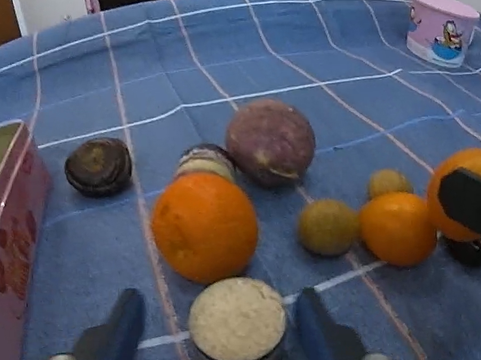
Judging by the image, how wide do you think the round purple-brown fruit @ column 269, row 141 is? Reply in plain English.
=> About 4.9 centimeters, judging by the image.
Find the real distance, not the image one, between the large orange @ column 204, row 224 and the smaller orange @ column 398, row 229. Reply in plain English.
=> 8.4 centimeters
In three-dimensional space, how far apart are the blue checked tablecloth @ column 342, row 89 and the pink tin box @ column 3, row 252? Reply in plain English.
=> ~29.1 centimeters
What distance separates the round purple-brown fruit @ column 269, row 141 from the pink cartoon mug @ column 443, row 27? Reply in plain English.
=> Straight line: 34.7 centimeters.
Which is more close to camera, the dark wrinkled fruit @ column 97, row 167 or the smaller orange @ column 398, row 229? Reply in plain English.
=> The smaller orange is the nearer one.
Find which of the round purple-brown fruit @ column 269, row 141 and the large orange @ column 204, row 224 lies farther from the camera. Reply in plain English.
=> The round purple-brown fruit is deeper.
